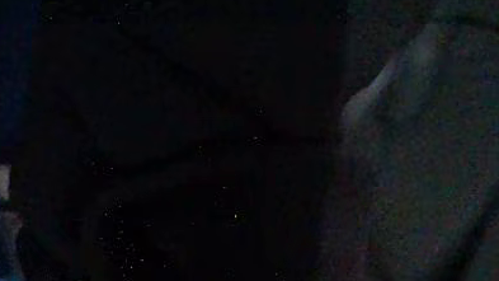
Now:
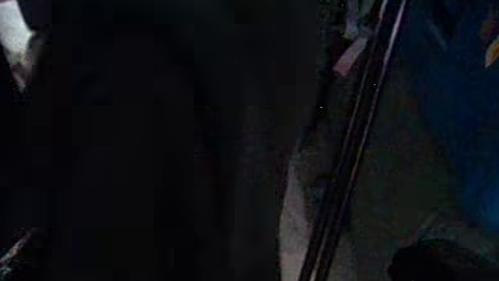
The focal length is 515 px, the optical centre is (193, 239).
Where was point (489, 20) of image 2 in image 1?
out of view
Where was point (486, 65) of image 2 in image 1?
out of view
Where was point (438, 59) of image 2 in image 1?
out of view
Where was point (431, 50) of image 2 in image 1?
out of view
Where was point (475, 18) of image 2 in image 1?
out of view
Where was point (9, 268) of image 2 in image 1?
on the gripper
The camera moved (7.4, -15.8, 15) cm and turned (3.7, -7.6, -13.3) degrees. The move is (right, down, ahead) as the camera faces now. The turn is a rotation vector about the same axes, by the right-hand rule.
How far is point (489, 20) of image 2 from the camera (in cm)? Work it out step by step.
Match in image 1: out of view, so can't triangulate
Estimated depth ~ 52.6 cm
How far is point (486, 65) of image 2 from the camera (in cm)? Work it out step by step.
Match in image 1: out of view, so can't triangulate
Estimated depth ~ 52.3 cm
